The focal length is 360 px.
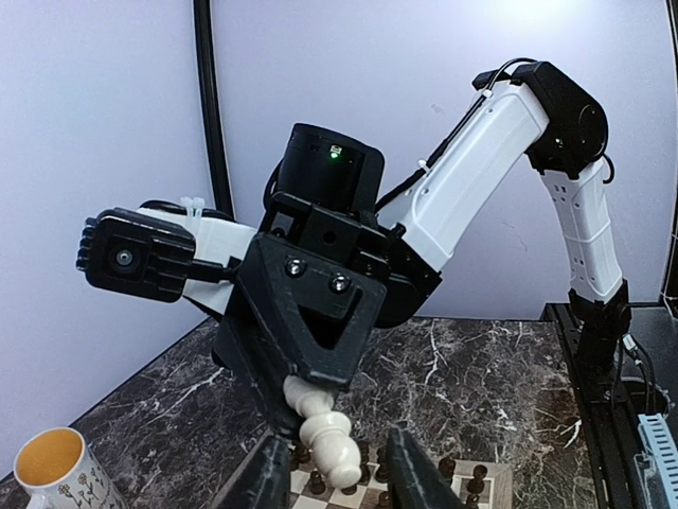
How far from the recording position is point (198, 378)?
560 mm

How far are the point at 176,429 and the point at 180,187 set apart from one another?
0.50 meters

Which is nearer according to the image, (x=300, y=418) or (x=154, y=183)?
(x=300, y=418)

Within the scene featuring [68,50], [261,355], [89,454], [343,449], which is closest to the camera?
[343,449]

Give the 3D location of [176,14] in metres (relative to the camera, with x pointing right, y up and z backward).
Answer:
(-0.348, 0.546, -0.646)

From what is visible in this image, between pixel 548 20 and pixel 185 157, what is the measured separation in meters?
0.79

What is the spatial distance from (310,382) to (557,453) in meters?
0.40

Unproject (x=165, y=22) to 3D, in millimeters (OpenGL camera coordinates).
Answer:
(-358, 507, -624)

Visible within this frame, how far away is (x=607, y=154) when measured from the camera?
53.5 cm

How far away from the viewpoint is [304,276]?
0.523ft

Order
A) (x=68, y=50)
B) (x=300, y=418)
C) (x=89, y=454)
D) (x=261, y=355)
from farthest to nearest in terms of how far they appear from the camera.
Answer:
(x=68, y=50)
(x=89, y=454)
(x=261, y=355)
(x=300, y=418)

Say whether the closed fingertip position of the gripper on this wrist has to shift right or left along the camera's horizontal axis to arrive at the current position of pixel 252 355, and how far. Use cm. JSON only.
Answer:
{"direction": "left", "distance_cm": 3.2}

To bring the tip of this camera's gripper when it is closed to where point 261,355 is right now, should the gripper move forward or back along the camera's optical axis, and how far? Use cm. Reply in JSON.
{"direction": "forward", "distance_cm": 4.3}

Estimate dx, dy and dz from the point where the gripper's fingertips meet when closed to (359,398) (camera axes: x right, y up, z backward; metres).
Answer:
(0.039, -0.146, -0.394)

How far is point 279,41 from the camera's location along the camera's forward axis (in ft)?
2.26

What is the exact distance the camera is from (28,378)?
0.39 meters

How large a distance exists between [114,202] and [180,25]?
439 millimetres

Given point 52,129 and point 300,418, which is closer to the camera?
point 300,418

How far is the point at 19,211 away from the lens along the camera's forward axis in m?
0.39

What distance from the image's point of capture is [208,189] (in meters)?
0.82

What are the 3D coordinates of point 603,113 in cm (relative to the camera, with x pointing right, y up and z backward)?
(26.6, 13.8, -26.6)

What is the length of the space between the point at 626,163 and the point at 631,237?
0.487ft

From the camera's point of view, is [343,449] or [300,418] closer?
[343,449]

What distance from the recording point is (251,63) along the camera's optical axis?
727mm

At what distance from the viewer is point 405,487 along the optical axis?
6.5 cm

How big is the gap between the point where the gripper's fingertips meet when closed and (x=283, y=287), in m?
0.07

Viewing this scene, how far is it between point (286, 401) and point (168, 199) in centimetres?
68.6
